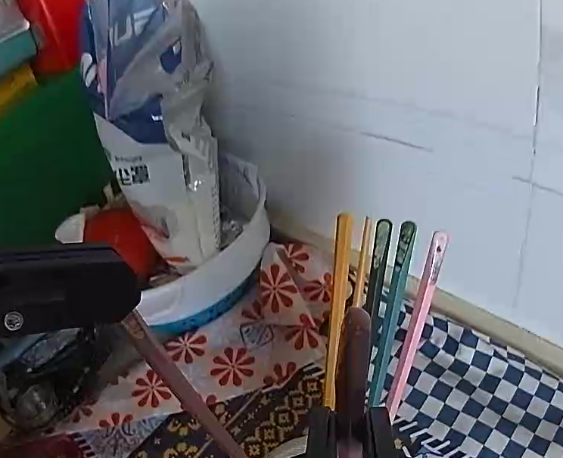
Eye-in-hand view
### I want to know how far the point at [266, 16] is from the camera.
~32.1 centimetres

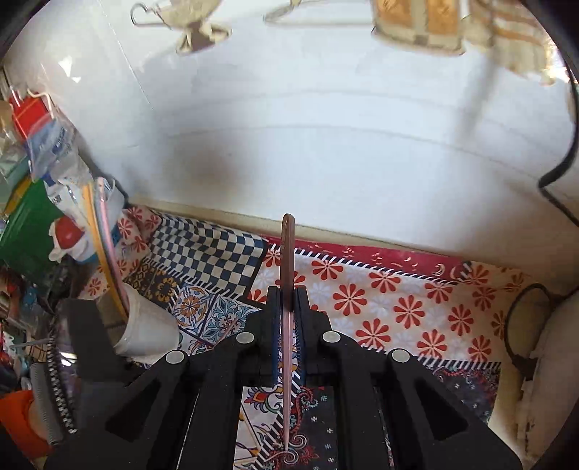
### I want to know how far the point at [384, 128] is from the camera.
~12.7 centimetres

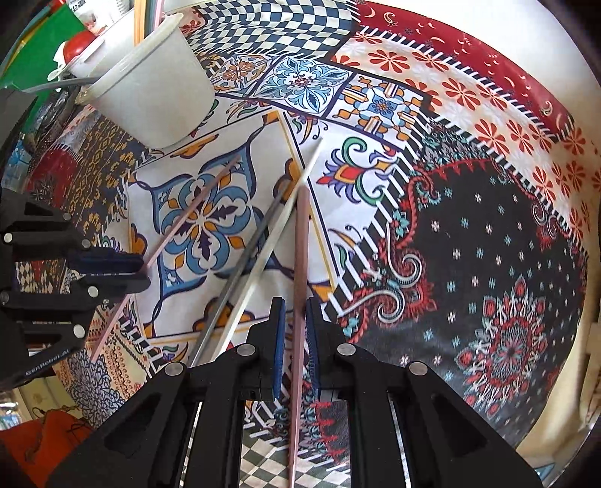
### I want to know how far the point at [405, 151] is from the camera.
~13.2 centimetres

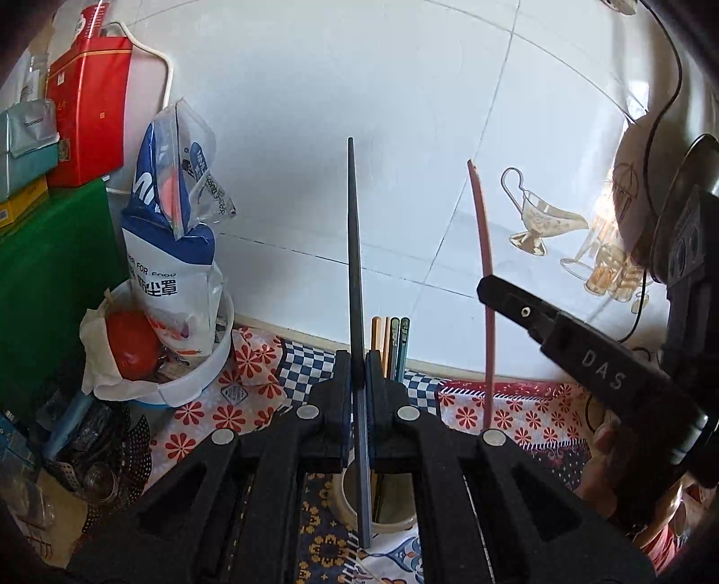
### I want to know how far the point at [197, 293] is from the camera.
~21.3 centimetres

